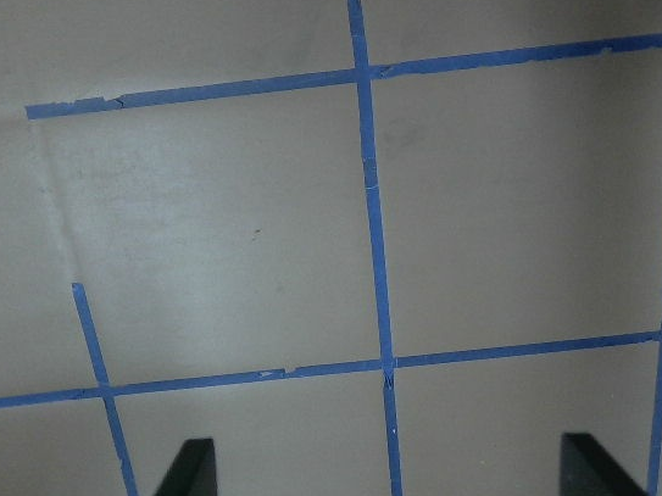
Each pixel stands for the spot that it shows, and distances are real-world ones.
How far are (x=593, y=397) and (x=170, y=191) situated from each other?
397 mm

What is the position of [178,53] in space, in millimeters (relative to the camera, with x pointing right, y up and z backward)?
(-108, 139, -401)

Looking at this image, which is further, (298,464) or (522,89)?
(298,464)

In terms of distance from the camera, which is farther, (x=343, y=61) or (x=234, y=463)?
(x=234, y=463)

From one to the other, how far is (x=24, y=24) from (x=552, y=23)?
0.37 meters

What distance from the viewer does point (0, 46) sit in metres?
0.40

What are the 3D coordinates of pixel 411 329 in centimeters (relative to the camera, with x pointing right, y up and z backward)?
(6.7, -6.8, -47.0)

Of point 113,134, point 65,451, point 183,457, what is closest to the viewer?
point 183,457

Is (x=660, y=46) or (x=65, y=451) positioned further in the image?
(x=65, y=451)

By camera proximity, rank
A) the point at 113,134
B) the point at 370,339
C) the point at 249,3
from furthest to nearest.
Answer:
the point at 370,339 → the point at 113,134 → the point at 249,3

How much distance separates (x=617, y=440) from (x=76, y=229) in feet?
1.63

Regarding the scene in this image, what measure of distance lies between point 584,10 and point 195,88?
28.1cm

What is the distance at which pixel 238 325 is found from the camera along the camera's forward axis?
471 mm

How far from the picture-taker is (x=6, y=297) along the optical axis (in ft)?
1.53

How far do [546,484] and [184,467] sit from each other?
1.591 ft

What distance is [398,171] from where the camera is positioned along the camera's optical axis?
426mm

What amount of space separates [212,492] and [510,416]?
408mm

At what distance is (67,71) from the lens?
40.7 cm

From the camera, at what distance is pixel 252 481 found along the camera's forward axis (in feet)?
1.71

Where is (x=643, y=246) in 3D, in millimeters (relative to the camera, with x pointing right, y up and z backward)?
(250, 1, -443)

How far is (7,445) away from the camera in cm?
51.2

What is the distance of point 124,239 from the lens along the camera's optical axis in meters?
0.45

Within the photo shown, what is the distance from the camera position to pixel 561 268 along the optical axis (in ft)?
1.48
